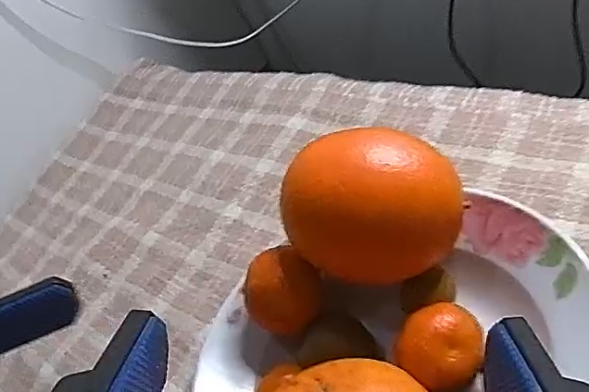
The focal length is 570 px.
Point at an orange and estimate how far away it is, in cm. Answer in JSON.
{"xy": [371, 200], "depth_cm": 21.0}
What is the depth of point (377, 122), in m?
0.364
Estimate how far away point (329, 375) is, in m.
0.191
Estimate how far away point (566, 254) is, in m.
0.215
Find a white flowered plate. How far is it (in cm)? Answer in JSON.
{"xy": [515, 263], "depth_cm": 23.3}
